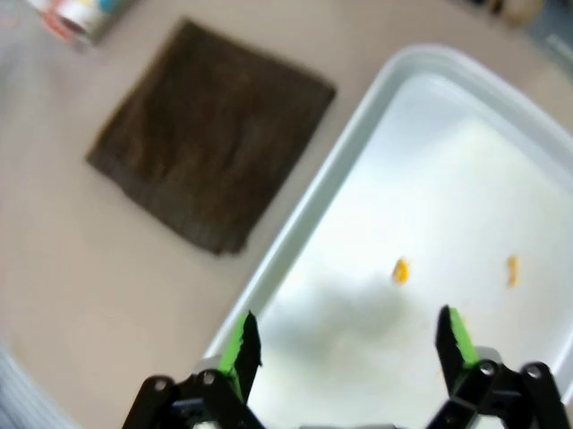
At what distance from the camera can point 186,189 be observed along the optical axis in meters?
0.232

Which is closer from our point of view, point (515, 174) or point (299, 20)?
point (515, 174)

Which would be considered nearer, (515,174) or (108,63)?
(515,174)

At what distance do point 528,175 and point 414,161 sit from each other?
0.109 metres

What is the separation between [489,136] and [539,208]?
0.248 feet

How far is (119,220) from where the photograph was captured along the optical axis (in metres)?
0.248

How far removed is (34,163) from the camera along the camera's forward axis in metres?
0.266

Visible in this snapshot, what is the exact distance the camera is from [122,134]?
0.794ft

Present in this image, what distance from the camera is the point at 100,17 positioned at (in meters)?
0.247

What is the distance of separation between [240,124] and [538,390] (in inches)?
9.28

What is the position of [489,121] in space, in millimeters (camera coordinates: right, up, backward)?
(172, 86, -224)

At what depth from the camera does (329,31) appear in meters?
0.248

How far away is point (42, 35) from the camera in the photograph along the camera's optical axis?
0.287 meters

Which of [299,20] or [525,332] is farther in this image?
[299,20]

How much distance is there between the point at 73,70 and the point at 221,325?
0.987ft

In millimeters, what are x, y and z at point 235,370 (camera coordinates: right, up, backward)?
(-14, -46, -95)

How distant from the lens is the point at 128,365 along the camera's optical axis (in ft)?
0.783
